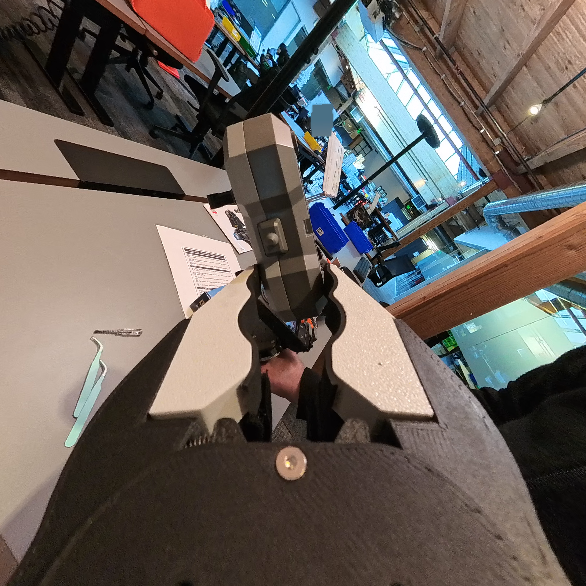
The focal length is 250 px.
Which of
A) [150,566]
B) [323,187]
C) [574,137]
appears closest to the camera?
[150,566]

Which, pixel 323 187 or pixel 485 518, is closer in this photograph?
pixel 485 518

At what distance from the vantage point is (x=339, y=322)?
0.314 feet

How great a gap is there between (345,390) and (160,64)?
4385 millimetres

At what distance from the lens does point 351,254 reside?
186.0cm

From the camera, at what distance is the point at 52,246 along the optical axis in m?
0.363

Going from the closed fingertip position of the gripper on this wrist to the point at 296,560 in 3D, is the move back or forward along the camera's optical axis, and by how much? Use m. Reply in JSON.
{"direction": "back", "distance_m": 0.114}

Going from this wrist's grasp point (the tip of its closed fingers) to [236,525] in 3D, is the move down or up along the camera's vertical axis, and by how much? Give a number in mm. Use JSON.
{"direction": "down", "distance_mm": 55}

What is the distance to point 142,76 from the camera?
2188 millimetres

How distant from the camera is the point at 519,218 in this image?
4.784m

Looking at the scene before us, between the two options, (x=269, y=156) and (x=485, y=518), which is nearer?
(x=485, y=518)

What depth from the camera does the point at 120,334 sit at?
0.369 meters

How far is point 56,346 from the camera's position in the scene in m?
0.307

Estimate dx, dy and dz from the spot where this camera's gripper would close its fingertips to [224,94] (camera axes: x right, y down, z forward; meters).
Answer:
(-0.544, -1.557, 1.798)

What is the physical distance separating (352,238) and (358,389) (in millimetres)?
2216

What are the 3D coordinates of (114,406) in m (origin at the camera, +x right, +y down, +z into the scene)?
(-0.046, 0.029, 0.064)

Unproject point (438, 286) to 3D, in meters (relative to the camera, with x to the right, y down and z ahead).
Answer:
(0.642, -0.030, 1.088)

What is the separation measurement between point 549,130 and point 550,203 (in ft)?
5.183

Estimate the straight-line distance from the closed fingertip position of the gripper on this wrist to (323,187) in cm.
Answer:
129.4

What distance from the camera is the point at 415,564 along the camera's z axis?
0.038 m

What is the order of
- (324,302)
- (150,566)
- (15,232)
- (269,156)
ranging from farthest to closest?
1. (15,232)
2. (324,302)
3. (269,156)
4. (150,566)

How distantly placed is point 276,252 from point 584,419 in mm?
367

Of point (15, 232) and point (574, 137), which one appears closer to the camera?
point (15, 232)

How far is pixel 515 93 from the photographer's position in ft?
12.206

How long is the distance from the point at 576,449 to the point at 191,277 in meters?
0.607

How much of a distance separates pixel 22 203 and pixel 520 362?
11.621 feet

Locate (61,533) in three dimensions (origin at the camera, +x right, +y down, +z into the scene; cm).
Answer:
(-4.1, 4.3, 4.4)
